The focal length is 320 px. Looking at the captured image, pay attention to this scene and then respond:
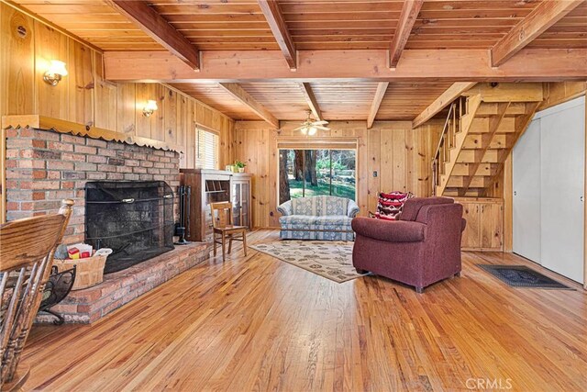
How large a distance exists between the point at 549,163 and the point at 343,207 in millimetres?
3555

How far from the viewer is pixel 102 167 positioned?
10.7 ft

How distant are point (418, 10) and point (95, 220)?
11.3 ft

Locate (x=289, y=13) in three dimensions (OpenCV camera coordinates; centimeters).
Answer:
(-3, -150, 262)

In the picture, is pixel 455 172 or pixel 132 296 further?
pixel 455 172

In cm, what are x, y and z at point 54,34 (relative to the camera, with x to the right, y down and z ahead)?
(-215, -145, 287)

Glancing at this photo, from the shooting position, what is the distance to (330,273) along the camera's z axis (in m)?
3.96

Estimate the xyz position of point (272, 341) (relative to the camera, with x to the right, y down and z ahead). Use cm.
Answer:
(-15, 102, 224)

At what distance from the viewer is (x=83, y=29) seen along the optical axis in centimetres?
296

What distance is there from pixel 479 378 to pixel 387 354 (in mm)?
511

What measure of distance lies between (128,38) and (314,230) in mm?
4397

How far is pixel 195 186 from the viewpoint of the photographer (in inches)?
200

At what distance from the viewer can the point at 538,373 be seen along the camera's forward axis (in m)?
1.87

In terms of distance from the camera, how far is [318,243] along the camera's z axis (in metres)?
5.97

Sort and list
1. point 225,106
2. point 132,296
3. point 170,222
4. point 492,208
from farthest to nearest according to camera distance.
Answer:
point 225,106
point 492,208
point 170,222
point 132,296

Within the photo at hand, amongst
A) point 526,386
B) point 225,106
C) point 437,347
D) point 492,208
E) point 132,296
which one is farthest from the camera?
point 225,106

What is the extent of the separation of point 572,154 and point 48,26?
5.63 metres

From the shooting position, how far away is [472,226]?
5.32 metres

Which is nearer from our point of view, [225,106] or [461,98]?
[461,98]

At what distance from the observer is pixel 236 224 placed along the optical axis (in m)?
6.77

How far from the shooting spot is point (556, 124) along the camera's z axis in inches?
161

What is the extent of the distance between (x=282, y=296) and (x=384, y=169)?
5104 mm

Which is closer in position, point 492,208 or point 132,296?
point 132,296
